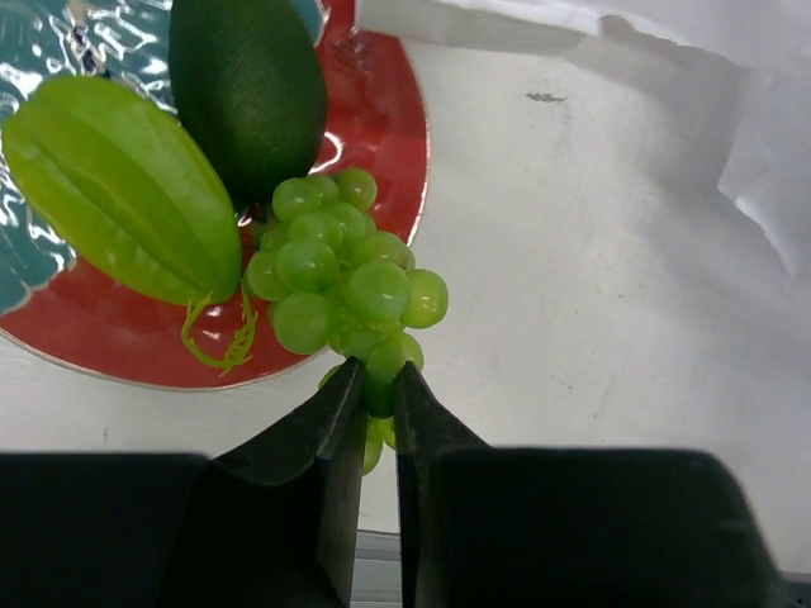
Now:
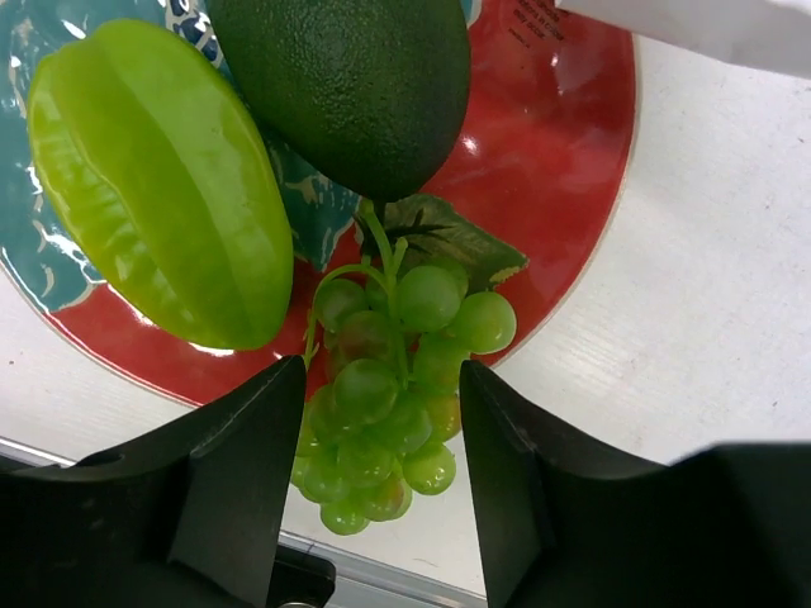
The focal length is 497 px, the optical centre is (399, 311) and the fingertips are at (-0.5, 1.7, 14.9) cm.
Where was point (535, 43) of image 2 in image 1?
[352, 74]
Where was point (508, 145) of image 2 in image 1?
[348, 142]
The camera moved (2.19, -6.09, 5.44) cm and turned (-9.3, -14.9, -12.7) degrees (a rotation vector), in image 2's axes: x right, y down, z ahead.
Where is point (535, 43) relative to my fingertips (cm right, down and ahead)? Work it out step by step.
In image 1: (352, 74)
Lens distortion: small
With the camera's turn undone = (352, 74) rotated by (9.3, 14.9, 12.7) degrees = (554, -32)
Parallax in y = -32 − 43 = -75 px
Pixels from centre = -32 − 311 = -343 px
Depth = (focal length × move down − pixels from centre × move ahead) / parallax = (497 × (-6.09) − (-343) × 5.44) / (-75) = (-3026.73 − (-1865.92)) / (-75) = -1160.81 / (-75) = 15.5 cm
Right of the camera ≈ 4.3 cm
Down from the camera ≈ -8.5 cm
Offset = (right, down, depth) − fingertips = (4.3, -8.5, 15.5) − (-0.5, 1.7, 14.9) = (4.8, -10.2, 0.6) cm
If I closed now, would that point be between the fingertips? no
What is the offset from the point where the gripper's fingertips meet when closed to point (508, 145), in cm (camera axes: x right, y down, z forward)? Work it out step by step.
In image 1: (348, 142)
Lens distortion: small
With the camera's turn undone = (348, 142) rotated by (9.3, 14.9, 12.7) degrees = (530, 49)
Parallax in y = 49 − 145 = -96 px
Pixels from centre = 49 − 311 = -262 px
Depth = (focal length × move down − pixels from centre × move ahead) / parallax = (497 × (-6.09) − (-262) × 5.44) / (-96) = (-3026.73 − (-1425.28)) / (-96) = -1601.45 / (-96) = 16.7 cm
Right of the camera = (x − centre x) × depth / focal length = (508 − 399) × 16.7 / 497 = 3.7 cm
Down from the camera = (y − centre y) × depth / focal length = (145 − 311) × 16.7 / 497 = -5.6 cm
Offset = (right, down, depth) − fingertips = (3.7, -5.6, 16.7) − (-0.5, 1.7, 14.9) = (4.2, -7.3, 1.8) cm
If I closed now, would that point be between the fingertips? no
